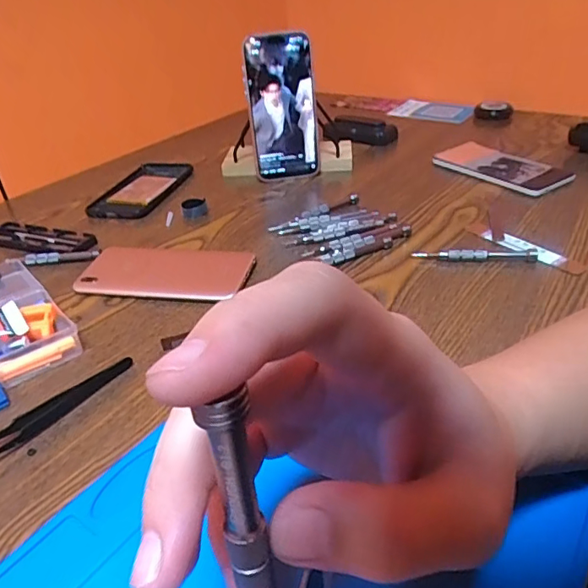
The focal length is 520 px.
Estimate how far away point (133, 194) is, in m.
0.655
